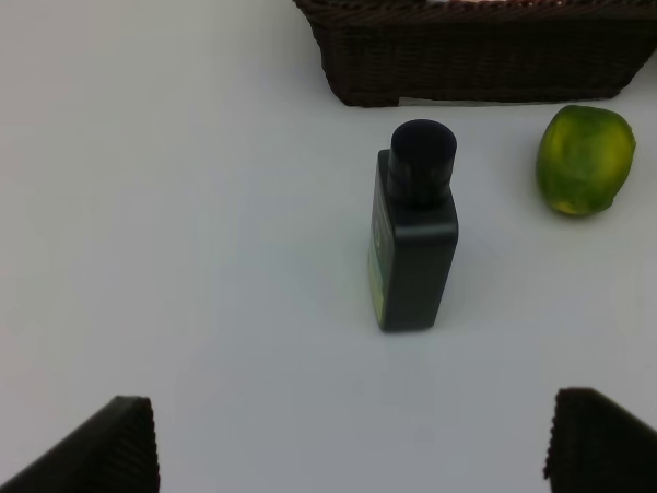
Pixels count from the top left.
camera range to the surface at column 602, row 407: 0.11m
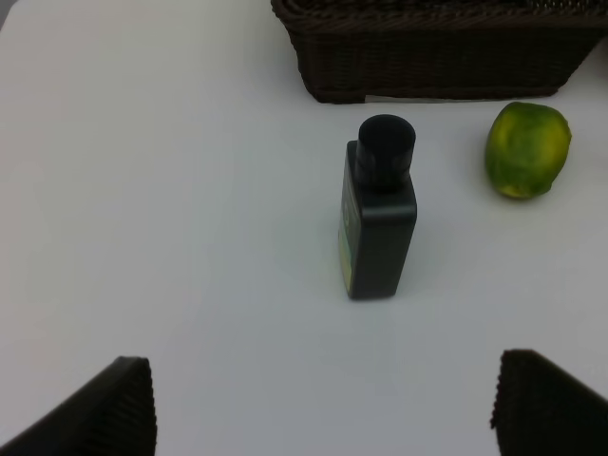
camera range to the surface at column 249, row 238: 0.44m
